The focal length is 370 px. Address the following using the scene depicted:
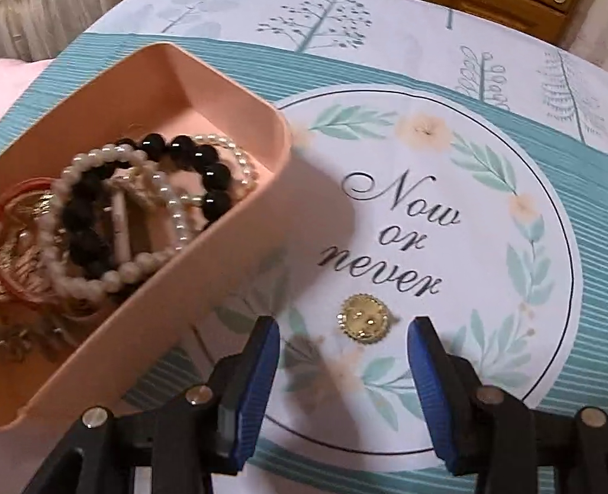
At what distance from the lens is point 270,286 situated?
14.9 cm

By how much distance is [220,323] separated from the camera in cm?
14.3

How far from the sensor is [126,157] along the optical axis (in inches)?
5.66

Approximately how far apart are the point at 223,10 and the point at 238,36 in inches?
2.13

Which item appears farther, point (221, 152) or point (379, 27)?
point (379, 27)

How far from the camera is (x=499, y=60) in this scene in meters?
0.223

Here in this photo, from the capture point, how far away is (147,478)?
0.114 m

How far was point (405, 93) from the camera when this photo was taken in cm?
20.1

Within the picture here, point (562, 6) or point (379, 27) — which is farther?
point (562, 6)

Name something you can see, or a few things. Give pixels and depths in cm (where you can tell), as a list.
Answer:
- black bead bracelet (200,155)
- round gold brooch (366,319): 14.0 cm
- pink tray (200,78): 16.3 cm

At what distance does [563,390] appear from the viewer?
0.120 meters

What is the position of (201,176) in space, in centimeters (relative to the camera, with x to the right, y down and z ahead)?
(-4.8, -3.3, 16.3)

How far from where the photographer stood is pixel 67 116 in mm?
152

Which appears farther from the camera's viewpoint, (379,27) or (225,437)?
(379,27)

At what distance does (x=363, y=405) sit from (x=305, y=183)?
104 millimetres

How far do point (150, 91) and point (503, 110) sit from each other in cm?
21.8

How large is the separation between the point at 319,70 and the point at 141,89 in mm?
111

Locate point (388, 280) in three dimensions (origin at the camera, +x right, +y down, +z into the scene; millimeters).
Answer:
(35, 14, 148)
